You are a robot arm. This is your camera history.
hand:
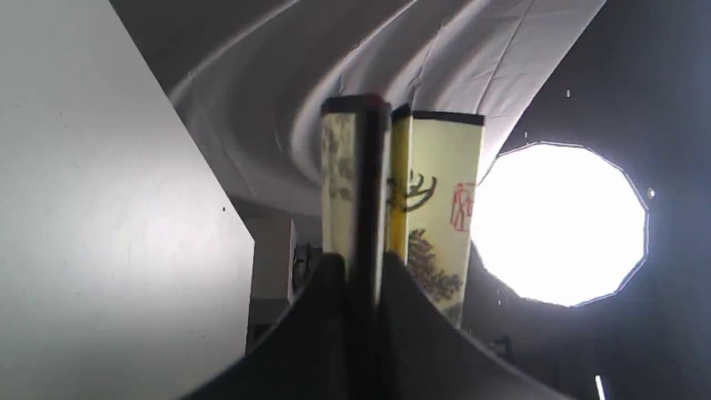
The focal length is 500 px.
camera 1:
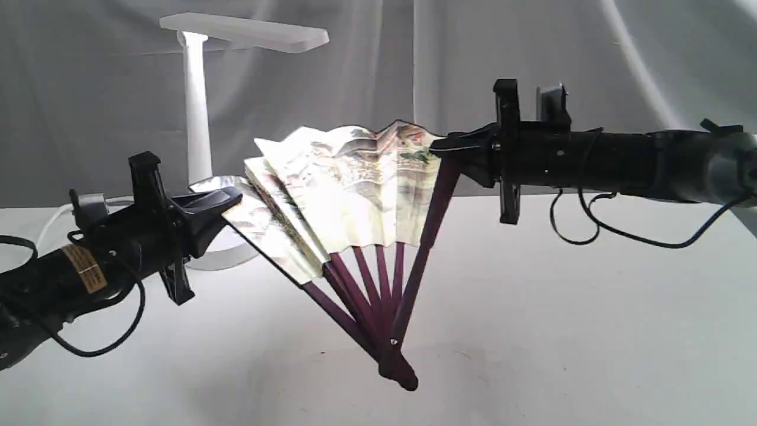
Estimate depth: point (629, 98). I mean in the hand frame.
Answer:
It's 361 centimeters away.
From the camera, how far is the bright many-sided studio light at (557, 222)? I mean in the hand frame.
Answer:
The camera is 286 centimeters from the bright many-sided studio light at (557, 222).
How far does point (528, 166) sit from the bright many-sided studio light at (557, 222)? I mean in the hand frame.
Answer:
Somewhere around 35 centimeters.
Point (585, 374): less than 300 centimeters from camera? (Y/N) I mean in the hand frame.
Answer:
N
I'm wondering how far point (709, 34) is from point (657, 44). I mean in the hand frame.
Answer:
About 33 centimeters apart.
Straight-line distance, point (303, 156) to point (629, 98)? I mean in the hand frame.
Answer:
Just about 270 centimeters.
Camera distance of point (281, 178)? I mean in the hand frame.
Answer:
226 centimeters, roughly.
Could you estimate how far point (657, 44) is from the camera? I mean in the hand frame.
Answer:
Estimated at 335 centimeters.
